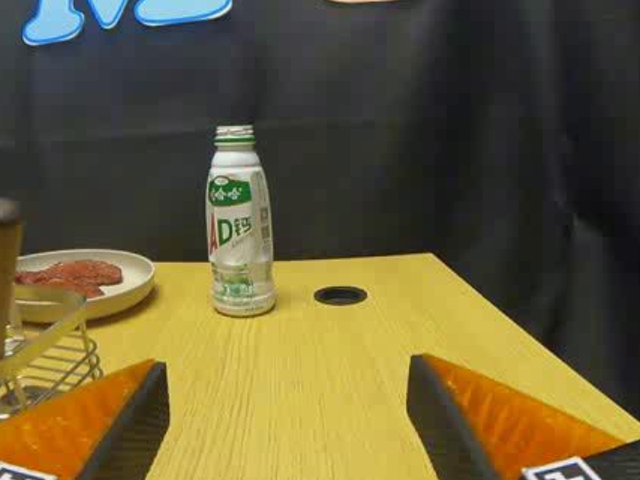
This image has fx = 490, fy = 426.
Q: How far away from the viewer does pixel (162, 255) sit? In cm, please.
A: approximately 66.4 centimetres
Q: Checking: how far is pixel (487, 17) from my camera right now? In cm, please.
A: approximately 63.1 centimetres
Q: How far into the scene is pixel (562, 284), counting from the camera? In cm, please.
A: approximately 72.6 centimetres
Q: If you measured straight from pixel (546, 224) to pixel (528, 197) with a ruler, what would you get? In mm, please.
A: approximately 60 millimetres
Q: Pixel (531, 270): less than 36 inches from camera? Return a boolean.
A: true
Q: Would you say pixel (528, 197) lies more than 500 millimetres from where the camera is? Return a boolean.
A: true
